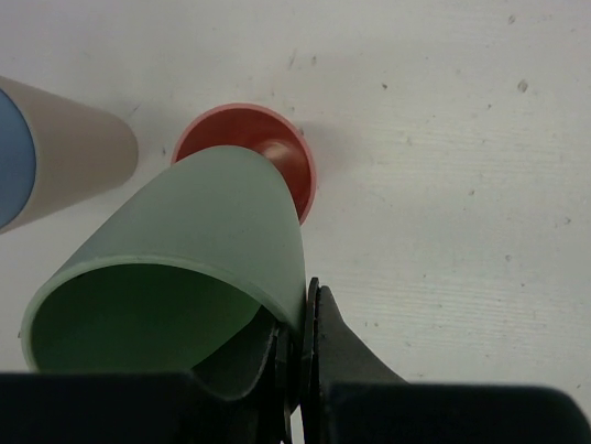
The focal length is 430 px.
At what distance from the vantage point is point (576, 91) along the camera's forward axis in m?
0.290

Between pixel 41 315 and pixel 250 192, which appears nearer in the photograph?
pixel 41 315

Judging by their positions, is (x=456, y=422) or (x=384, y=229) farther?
(x=384, y=229)

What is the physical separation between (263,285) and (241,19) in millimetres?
261

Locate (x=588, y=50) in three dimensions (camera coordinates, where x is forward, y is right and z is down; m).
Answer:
(0.284, 0.203, -0.119)

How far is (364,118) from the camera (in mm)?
314

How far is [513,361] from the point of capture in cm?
33.3

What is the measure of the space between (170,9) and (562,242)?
1.115ft

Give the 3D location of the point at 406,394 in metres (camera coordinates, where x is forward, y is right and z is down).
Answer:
(0.037, 0.010, 0.015)

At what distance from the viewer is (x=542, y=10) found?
283 millimetres

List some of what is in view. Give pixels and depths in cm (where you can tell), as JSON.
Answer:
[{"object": "blue cup", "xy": [3, 159], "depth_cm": 19.8}, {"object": "green cup", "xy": [174, 281]}, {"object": "beige cup", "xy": [80, 159], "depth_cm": 25.8}, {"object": "upright salmon-pink cup", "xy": [302, 163]}]

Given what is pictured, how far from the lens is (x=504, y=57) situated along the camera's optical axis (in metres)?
0.292

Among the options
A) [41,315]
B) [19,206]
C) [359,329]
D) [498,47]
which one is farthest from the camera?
[359,329]

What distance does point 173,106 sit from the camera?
1.090 feet

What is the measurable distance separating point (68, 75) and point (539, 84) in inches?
13.76

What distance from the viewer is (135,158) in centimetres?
33.8

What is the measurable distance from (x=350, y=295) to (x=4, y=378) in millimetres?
313

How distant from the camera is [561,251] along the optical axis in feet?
1.022
